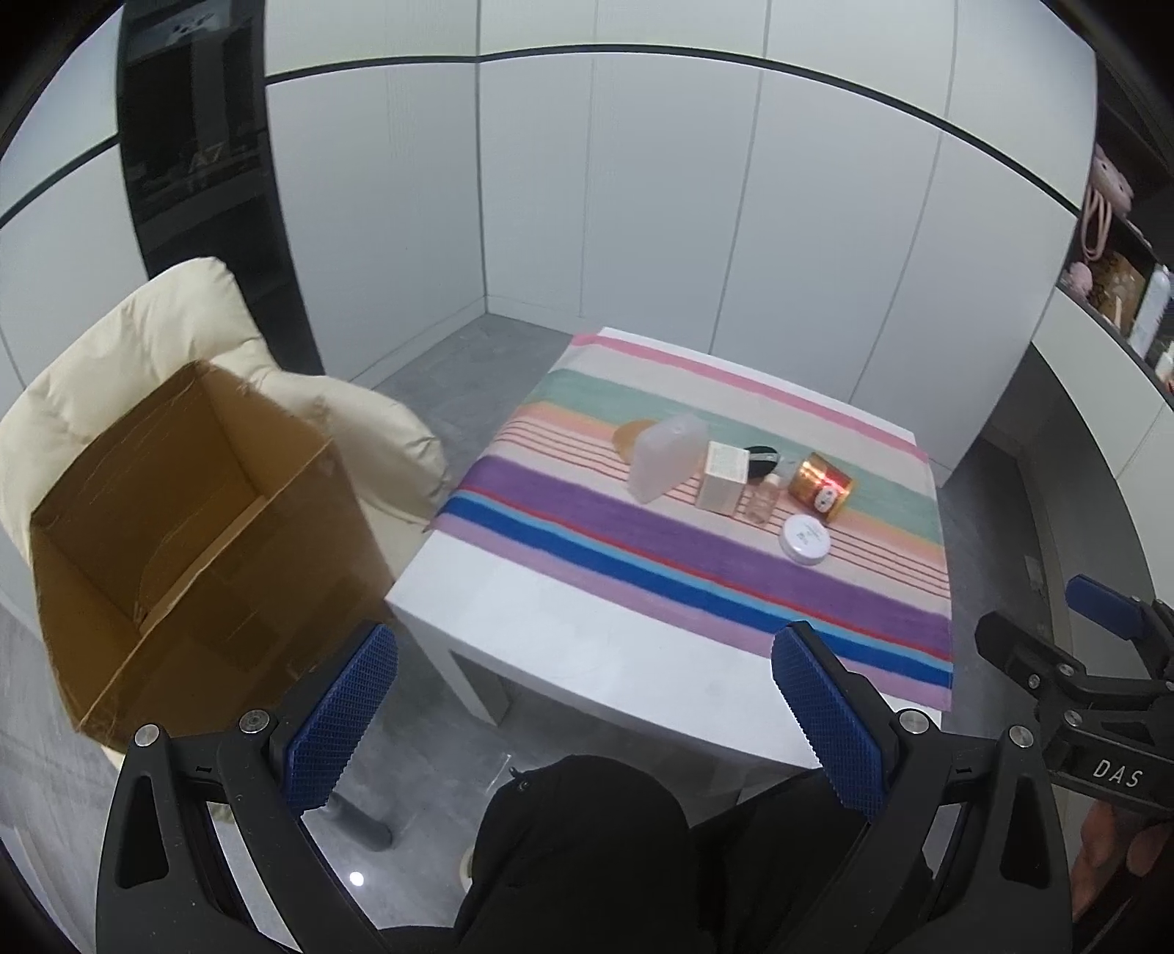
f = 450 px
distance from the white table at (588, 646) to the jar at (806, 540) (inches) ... 9.6
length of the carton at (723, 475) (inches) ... 2.8
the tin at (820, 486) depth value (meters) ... 0.429
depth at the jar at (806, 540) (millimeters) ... 416
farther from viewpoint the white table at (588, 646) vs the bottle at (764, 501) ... bottle
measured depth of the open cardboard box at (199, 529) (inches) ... 16.0
